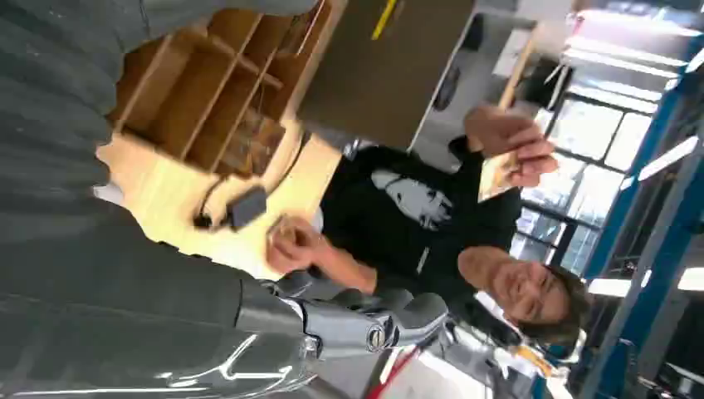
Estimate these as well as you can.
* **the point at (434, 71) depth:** 471 millimetres
